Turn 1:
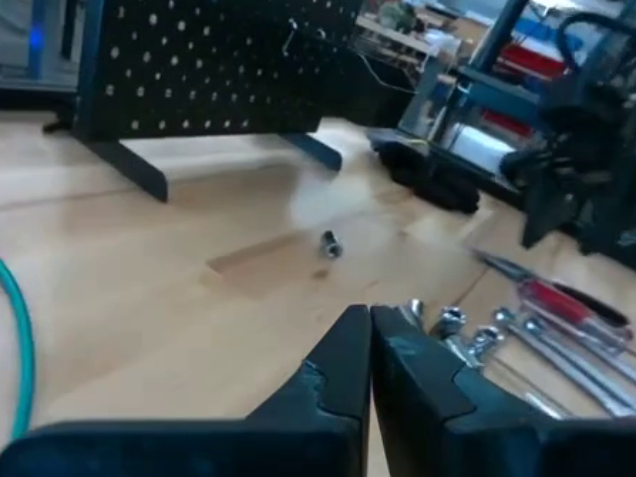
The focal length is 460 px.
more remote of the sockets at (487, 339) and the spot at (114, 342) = the sockets at (487, 339)
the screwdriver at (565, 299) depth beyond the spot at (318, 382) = 32.9 cm
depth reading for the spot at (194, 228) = 31.9 cm
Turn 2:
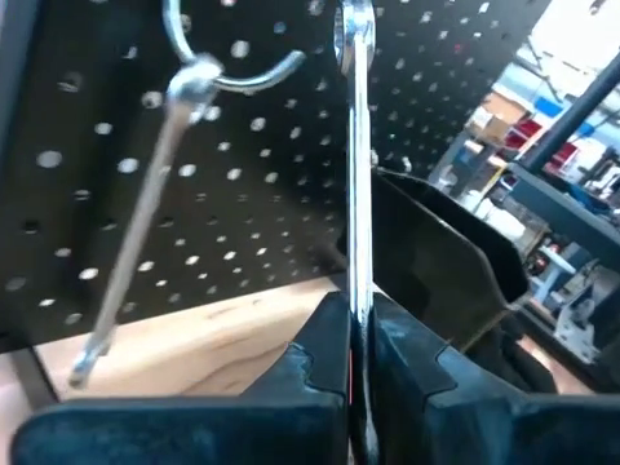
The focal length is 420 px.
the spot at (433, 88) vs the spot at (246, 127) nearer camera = the spot at (246, 127)
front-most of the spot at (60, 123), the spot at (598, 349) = the spot at (60, 123)
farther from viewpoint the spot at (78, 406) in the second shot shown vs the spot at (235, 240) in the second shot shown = the spot at (235, 240) in the second shot shown
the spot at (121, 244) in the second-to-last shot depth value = 27.4 cm
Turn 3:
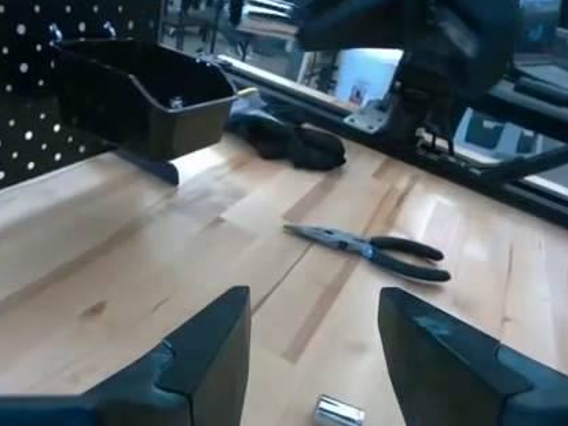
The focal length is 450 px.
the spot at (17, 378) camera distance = 23.0 cm
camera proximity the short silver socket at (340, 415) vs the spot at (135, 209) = the short silver socket at (340, 415)
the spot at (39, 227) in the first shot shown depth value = 26.1 cm
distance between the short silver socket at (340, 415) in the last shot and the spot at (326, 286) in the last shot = 12.3 cm
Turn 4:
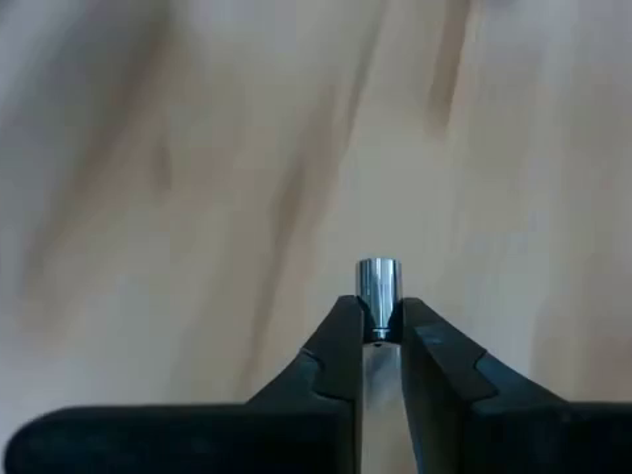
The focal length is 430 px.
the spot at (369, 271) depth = 10.6 cm
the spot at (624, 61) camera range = 18.2 cm
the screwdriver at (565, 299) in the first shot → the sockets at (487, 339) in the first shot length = 16.4 cm
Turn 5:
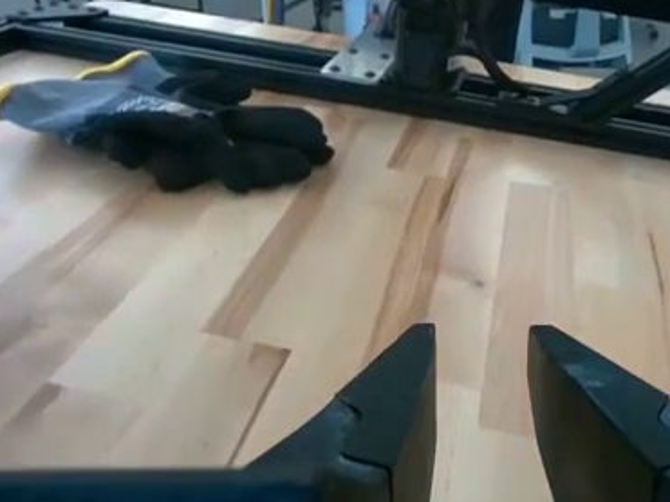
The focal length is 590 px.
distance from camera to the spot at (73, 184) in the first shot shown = 31.4 cm
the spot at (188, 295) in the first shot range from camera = 25.5 cm
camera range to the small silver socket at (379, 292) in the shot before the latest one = 10.2 cm
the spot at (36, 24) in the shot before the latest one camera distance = 26.1 cm
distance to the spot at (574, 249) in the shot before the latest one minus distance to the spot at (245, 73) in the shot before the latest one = -6.3 cm
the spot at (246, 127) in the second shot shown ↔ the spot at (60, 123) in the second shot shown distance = 7.1 cm
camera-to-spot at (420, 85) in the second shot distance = 25.0 cm
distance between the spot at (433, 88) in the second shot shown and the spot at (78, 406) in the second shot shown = 27.0 cm
